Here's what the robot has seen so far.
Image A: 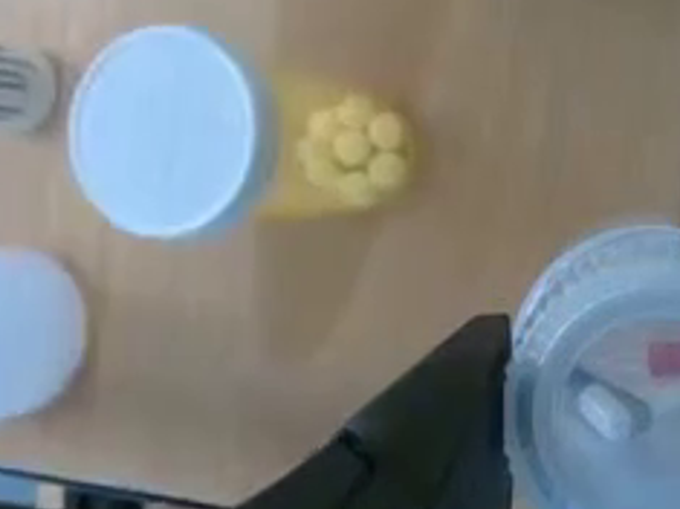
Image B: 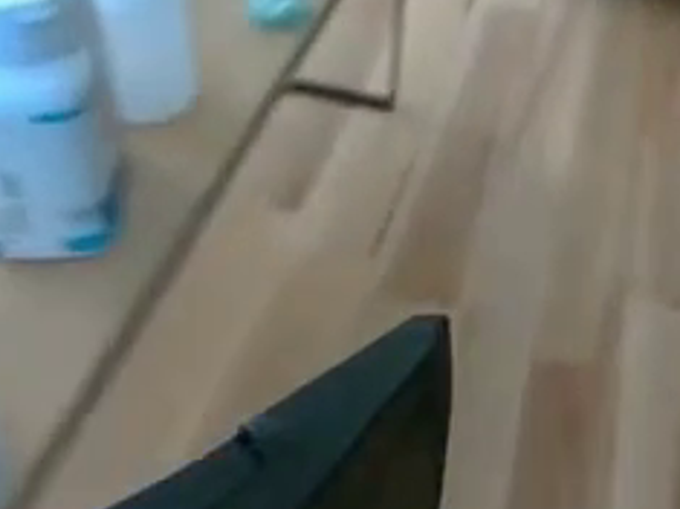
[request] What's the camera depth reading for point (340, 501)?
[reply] approx. 7.1cm
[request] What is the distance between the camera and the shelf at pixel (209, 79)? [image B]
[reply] approx. 35.6cm
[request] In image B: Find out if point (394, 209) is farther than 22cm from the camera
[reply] yes
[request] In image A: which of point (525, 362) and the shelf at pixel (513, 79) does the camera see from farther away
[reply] the shelf at pixel (513, 79)
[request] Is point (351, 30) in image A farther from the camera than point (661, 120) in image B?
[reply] no
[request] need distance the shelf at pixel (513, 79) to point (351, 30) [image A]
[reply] approx. 3.3cm
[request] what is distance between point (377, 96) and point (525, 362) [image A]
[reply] approx. 9.4cm
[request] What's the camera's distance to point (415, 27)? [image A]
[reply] approx. 17.2cm
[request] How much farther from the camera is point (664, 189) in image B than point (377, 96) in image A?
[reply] 35.0cm
